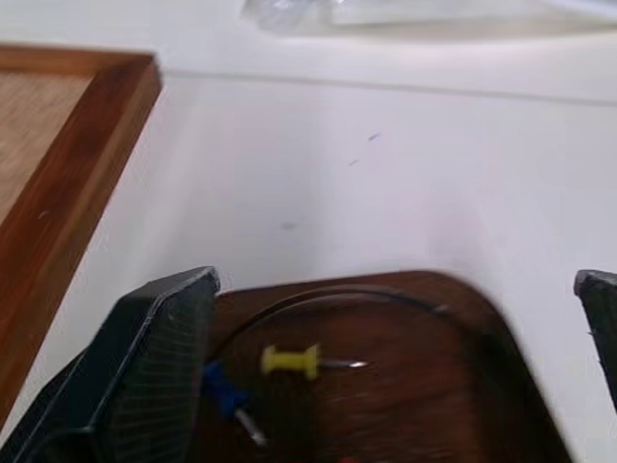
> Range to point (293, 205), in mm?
183 mm from the camera.
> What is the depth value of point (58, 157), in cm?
17.3 cm, roughly.
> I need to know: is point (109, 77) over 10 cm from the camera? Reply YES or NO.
YES.
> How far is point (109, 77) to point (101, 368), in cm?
It's about 17.2 cm.
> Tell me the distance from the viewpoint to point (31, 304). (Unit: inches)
About 5.4 in.
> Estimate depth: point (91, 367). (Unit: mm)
The camera is 63 mm from point (91, 367).
